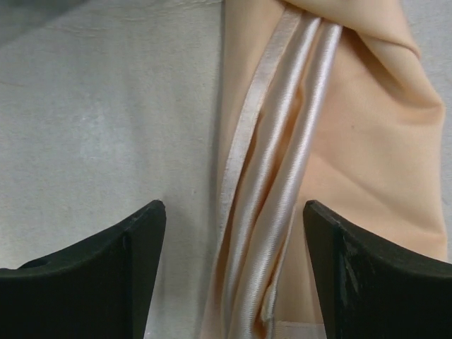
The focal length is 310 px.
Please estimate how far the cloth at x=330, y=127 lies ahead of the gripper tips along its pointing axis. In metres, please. 0.034 metres
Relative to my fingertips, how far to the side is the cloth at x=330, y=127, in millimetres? right 48 millimetres
